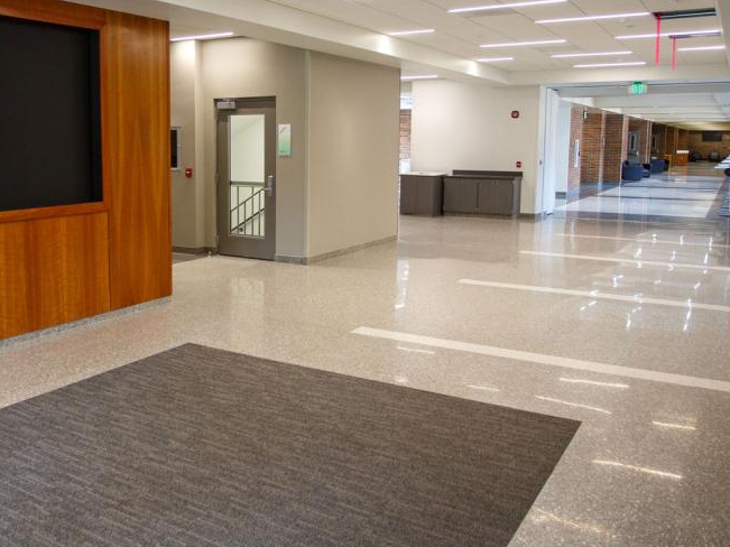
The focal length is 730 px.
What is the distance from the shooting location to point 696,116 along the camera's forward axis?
3404cm

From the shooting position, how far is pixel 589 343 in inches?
246

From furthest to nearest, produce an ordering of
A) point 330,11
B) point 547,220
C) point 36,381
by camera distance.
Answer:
point 547,220 → point 330,11 → point 36,381

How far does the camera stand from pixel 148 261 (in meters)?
6.91

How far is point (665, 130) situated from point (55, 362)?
1849 inches

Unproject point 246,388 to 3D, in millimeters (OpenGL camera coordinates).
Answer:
(-798, -756, -4788)

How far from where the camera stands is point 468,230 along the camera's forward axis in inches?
535

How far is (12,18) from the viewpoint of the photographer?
532 centimetres

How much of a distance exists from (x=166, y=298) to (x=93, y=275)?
3.52ft

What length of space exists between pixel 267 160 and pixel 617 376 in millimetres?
5651

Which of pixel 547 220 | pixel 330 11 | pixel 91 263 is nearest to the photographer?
pixel 91 263

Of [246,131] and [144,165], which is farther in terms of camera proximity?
[246,131]

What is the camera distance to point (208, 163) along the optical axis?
9999mm

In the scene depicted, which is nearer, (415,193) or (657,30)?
(657,30)

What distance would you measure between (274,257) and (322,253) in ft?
2.24

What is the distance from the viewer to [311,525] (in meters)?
3.17

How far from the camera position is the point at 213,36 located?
9417 millimetres

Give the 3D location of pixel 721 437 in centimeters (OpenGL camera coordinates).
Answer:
(190, -88, -443)

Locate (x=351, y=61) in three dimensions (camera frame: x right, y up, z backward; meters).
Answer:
(-0.22, 3.08, -10.49)

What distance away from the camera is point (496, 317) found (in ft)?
22.9

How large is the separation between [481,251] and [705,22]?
156 inches

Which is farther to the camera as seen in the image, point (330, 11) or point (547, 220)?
point (547, 220)

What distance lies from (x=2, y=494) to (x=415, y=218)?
12.9 meters
